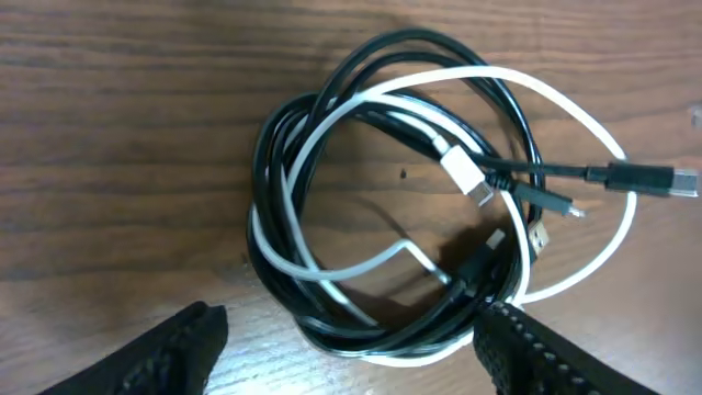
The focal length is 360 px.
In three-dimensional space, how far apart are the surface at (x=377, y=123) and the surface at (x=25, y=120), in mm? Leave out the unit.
119
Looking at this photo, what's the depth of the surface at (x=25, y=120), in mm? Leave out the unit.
111
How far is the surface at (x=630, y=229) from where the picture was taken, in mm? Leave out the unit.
212
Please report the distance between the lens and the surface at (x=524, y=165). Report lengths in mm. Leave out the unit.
139
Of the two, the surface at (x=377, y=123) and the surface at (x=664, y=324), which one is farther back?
surface at (x=664, y=324)
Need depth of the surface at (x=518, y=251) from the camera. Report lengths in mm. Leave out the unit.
152
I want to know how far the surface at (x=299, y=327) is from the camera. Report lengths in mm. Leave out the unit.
129
